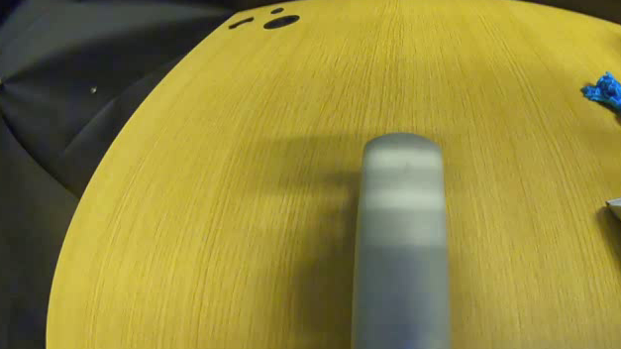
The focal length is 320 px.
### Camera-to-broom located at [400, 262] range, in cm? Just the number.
10.5

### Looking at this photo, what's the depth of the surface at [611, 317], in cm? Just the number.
9.4

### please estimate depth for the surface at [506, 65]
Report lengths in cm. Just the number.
24.8

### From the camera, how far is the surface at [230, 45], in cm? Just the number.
41.9

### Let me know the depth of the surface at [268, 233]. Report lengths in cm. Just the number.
19.2

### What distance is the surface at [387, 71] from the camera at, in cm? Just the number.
27.3

